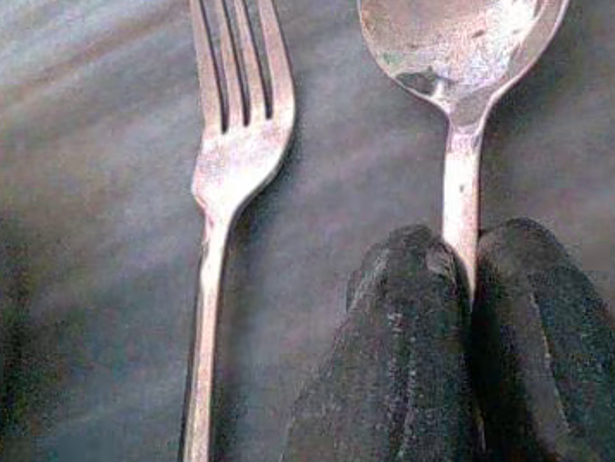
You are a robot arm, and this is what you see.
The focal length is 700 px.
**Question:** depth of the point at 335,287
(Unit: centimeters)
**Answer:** 10.3

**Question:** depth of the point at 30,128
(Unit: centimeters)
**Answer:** 17.5

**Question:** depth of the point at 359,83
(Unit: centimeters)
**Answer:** 12.2

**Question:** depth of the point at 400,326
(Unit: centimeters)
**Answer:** 7.1

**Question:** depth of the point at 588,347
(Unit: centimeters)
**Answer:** 6.8

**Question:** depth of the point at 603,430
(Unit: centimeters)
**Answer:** 6.1

